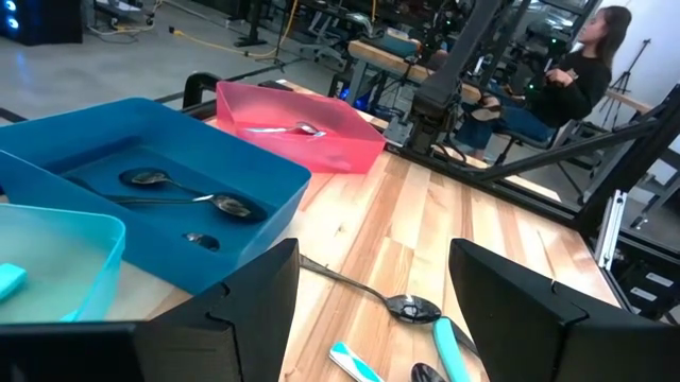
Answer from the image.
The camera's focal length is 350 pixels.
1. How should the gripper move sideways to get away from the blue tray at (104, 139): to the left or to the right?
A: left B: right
B
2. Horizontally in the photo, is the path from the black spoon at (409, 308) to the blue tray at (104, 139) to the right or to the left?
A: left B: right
A
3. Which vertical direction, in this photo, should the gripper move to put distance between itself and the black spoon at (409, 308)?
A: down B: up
B
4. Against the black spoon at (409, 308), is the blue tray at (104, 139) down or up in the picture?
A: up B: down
A
